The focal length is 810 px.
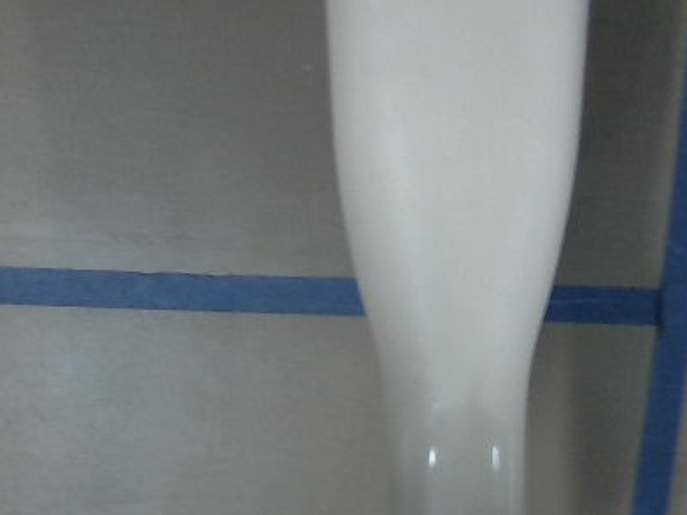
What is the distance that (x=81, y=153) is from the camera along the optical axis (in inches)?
7.98

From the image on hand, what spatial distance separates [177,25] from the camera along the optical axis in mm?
194

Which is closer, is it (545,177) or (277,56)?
(545,177)

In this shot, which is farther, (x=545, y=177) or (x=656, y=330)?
(x=656, y=330)

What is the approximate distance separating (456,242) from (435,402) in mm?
25

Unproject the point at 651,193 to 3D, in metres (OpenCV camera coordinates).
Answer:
(0.076, -0.016, 0.197)

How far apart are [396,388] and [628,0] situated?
11.5 cm

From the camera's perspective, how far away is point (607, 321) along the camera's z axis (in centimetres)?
20.6

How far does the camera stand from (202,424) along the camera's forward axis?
218 mm

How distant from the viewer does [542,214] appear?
125 millimetres

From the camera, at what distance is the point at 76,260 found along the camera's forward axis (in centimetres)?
20.9

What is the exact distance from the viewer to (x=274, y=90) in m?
0.197

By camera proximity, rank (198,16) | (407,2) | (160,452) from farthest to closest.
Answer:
(160,452), (198,16), (407,2)

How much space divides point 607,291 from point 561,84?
0.097 meters

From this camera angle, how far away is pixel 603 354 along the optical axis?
0.208 meters

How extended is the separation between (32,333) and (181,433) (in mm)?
46

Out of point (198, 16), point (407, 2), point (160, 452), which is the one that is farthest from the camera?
point (160, 452)

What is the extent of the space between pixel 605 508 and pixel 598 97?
0.112 meters

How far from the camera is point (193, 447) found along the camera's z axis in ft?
0.722

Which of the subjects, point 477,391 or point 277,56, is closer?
point 477,391

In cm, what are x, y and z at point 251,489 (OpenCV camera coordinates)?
(-2.5, 6.4, 22.2)

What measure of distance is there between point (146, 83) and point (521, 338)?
11.6 centimetres

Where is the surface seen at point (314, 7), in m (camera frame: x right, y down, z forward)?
(-0.007, -0.058, 0.192)
